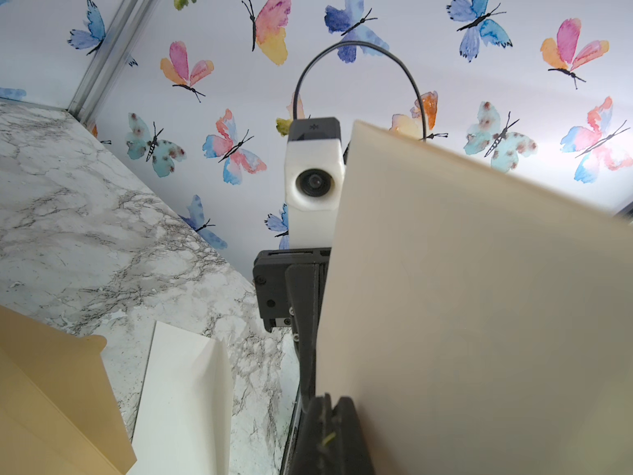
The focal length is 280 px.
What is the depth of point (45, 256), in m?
0.367
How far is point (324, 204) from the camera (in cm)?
14.8
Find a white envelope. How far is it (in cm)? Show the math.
Position in the image: (183, 422)
Edge pixels: (139, 407), (230, 425)
Size in pixels = √((230 − 139)² + (425 − 407)²) = 93 px
Real size ≈ 12.3 cm
Depth = focal length × real size / size in pixels = 280 × 12.3 / 93 = 37.0 cm
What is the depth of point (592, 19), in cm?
52.1
